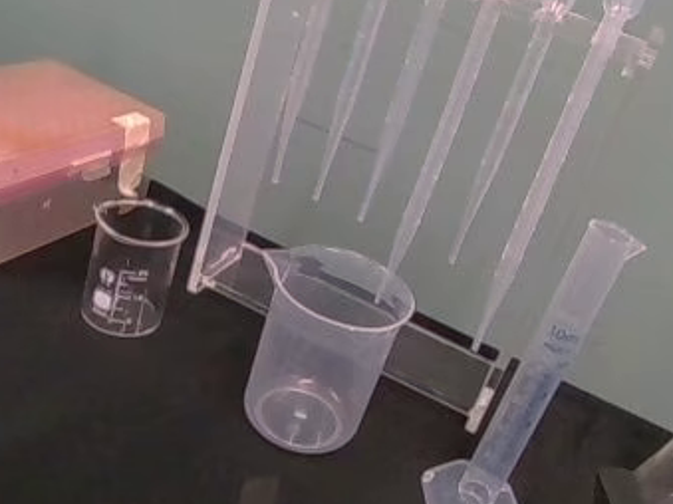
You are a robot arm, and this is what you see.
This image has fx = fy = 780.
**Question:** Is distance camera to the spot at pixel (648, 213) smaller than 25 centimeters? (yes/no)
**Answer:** no

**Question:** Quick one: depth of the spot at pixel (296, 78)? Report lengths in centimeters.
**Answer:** 36.4 centimeters

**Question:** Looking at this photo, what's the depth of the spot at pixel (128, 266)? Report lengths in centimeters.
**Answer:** 33.0 centimeters

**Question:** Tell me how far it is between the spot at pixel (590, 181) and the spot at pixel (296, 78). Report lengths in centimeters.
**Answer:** 32.3 centimeters

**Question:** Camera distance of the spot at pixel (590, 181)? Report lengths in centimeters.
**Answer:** 60.1 centimeters

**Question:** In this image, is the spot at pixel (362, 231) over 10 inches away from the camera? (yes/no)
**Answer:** yes

